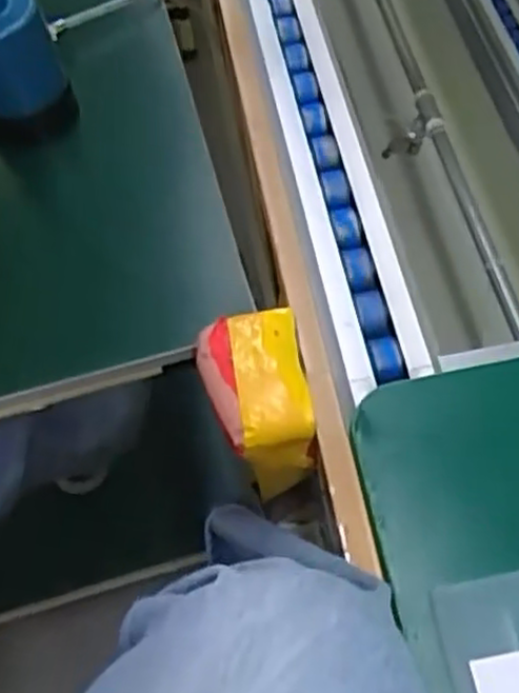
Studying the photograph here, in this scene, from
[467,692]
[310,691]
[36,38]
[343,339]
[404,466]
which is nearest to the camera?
[310,691]

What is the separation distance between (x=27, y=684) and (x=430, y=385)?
2.799 feet

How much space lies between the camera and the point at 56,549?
4.635ft

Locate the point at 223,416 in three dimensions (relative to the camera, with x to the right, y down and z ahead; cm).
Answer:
(-2.2, 4.3, 48.4)

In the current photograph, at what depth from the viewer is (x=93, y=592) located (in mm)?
1144

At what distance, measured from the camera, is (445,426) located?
1.532 feet

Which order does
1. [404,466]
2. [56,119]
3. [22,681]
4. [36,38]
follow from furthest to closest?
[22,681] → [56,119] → [36,38] → [404,466]

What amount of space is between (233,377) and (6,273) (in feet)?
1.419

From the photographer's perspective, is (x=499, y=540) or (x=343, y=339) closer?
(x=499, y=540)

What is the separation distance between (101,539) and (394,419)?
1.052 metres

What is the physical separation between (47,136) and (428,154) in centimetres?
80.1

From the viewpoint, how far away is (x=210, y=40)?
3.324 feet

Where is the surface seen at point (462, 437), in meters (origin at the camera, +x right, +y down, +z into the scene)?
(0.123, 0.054, 0.463)

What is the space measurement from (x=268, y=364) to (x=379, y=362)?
8.4 cm

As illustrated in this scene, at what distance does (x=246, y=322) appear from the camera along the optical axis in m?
0.503

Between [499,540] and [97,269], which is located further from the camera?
[97,269]

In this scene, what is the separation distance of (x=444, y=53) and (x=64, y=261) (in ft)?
4.165

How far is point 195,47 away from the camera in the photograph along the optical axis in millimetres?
1047

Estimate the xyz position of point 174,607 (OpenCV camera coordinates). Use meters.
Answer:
(-0.035, 0.108, 0.335)

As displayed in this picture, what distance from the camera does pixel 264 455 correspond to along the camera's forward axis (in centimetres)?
49.1

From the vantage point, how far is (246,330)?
1.643ft

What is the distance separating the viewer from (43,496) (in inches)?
56.20

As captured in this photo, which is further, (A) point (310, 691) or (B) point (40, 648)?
(B) point (40, 648)
